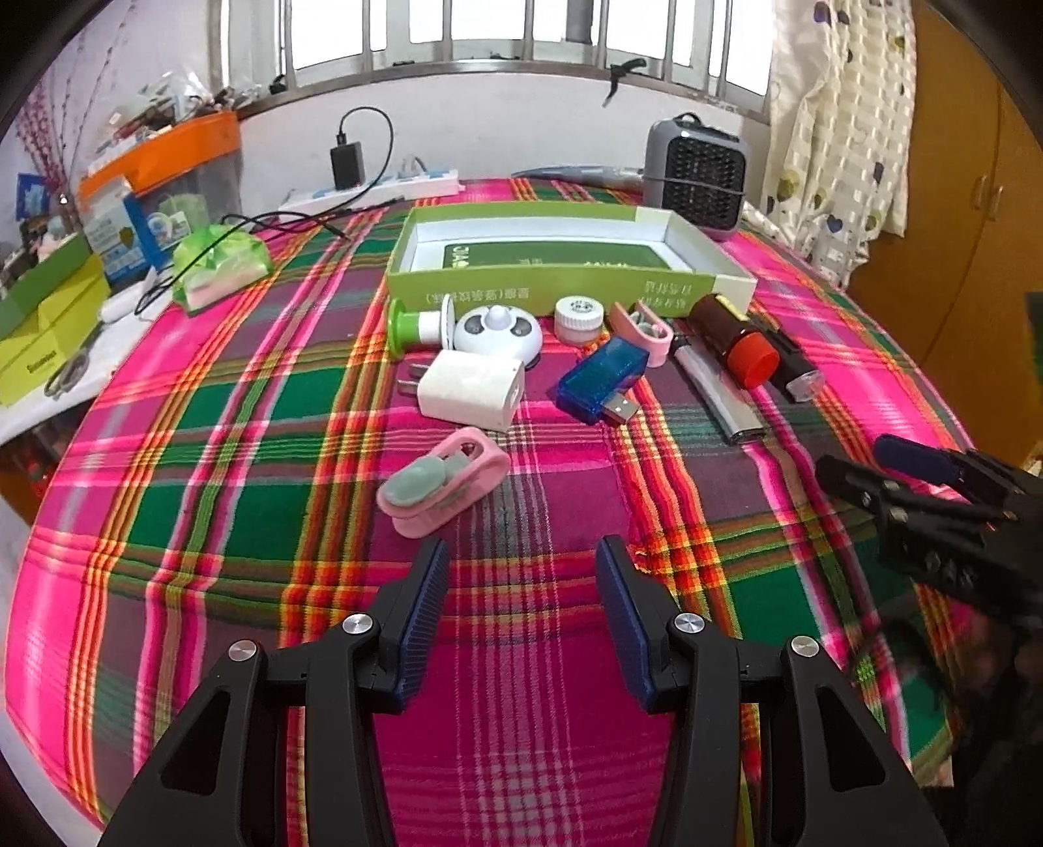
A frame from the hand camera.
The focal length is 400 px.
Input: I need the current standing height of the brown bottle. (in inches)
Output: Approx. 1.2 in.
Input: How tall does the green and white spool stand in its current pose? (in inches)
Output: Approx. 1.2 in.
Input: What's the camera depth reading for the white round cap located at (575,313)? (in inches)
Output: Approx. 8.1 in.
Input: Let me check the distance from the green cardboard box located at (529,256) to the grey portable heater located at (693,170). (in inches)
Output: Approx. 8.3 in.
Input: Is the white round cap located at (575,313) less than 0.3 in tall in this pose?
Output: No.
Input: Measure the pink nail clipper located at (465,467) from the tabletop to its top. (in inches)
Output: Approx. 0.9 in.
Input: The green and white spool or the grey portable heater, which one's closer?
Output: The green and white spool.
